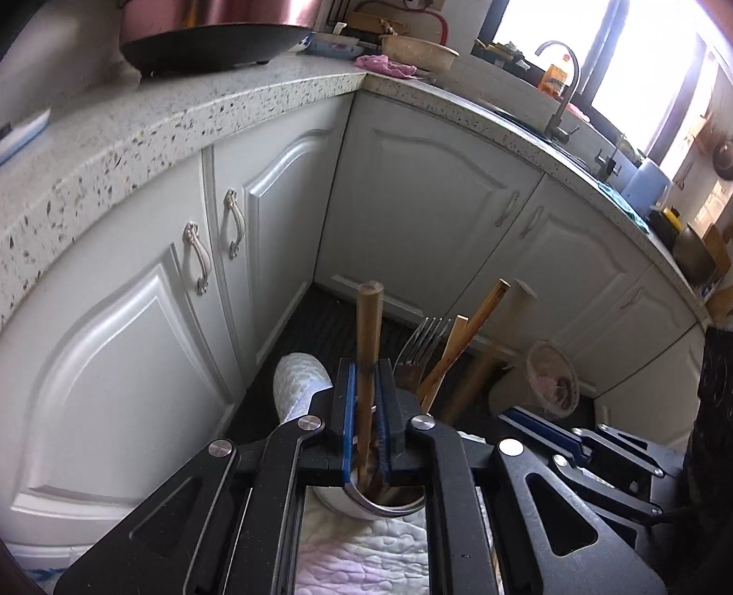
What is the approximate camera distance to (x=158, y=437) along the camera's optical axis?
0.29m

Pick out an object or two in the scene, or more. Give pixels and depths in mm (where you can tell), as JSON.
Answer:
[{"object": "quilted cloth", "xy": [366, 555]}, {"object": "round wooden stick", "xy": [369, 322], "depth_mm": 110}, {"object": "steel utensil cup", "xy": [366, 506], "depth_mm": 153}, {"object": "fork", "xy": [419, 343]}, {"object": "speckled counter", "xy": [226, 112], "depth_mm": 190}]

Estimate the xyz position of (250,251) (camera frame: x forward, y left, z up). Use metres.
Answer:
(0.422, 0.181, 0.072)

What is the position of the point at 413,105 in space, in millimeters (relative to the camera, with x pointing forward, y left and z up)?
(498, -99, 401)

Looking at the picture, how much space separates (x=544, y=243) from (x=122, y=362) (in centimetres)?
83.6

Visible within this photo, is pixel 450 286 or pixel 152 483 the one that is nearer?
pixel 152 483

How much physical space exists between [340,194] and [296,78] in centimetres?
45.2

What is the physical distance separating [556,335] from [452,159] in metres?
0.68

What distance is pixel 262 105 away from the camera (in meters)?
0.23

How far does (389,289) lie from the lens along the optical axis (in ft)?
3.01

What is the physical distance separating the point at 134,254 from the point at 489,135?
0.61 meters

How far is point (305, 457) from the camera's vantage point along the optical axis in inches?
2.67

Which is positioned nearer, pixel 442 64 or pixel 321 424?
pixel 321 424

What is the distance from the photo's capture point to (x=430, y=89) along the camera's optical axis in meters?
0.47

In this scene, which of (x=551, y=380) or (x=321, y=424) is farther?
(x=551, y=380)

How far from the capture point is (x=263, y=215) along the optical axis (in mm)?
411

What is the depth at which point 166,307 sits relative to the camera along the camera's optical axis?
25.6 centimetres

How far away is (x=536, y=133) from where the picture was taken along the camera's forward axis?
27.80 inches
